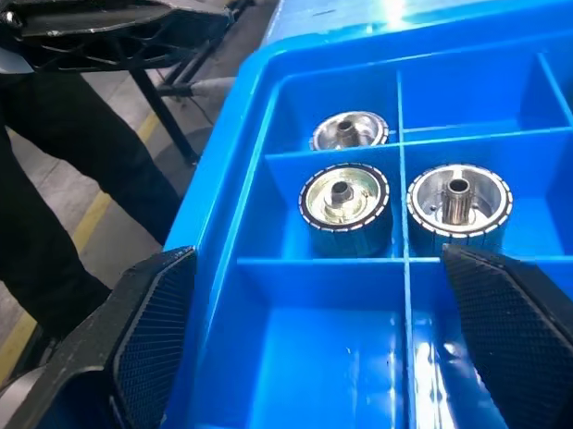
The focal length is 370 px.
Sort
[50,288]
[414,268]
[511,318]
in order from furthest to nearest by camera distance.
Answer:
1. [50,288]
2. [414,268]
3. [511,318]

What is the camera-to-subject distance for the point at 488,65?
15.5 centimetres

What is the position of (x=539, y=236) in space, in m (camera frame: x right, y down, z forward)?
(0.097, 0.008, 0.141)

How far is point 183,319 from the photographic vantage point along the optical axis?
88 mm

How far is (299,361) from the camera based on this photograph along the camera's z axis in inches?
5.19

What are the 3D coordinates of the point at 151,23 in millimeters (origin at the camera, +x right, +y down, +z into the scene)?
(-43, -61, 114)

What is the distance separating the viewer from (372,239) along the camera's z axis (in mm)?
137

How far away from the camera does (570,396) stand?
6.0cm

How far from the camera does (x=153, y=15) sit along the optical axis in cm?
11.4

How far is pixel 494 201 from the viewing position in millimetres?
127

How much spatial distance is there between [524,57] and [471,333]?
0.407ft

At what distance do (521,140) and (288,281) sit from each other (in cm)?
9.8

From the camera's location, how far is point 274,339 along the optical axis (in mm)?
139

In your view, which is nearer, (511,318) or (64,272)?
(511,318)

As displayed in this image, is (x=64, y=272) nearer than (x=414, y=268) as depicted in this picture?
No

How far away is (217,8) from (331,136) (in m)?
0.070

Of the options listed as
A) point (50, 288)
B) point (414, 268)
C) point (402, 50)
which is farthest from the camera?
point (50, 288)

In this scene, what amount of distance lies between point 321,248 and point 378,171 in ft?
0.121

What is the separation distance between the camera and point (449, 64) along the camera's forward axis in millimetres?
158

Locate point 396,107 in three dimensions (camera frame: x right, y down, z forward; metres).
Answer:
(0.053, -0.052, 0.177)

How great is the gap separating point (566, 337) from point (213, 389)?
0.083 meters

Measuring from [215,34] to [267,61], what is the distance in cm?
4.9
